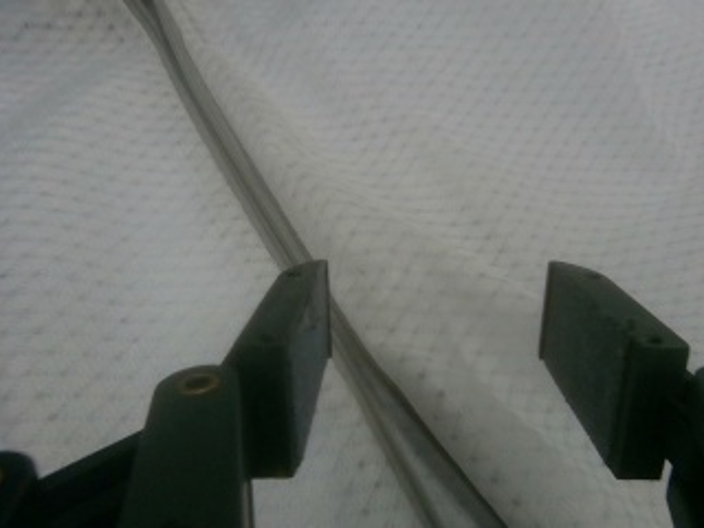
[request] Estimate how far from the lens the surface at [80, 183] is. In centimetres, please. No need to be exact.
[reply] Depth: 16 centimetres.
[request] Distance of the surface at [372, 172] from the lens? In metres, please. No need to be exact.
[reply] Close to 0.17 metres.
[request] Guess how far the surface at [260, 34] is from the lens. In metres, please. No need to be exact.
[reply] About 0.20 metres from the camera.
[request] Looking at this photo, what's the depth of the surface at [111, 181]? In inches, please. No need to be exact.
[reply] Estimated at 6 inches.
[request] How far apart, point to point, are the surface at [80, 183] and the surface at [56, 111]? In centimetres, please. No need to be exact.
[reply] 3 centimetres
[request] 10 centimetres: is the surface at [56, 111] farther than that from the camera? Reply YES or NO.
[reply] YES
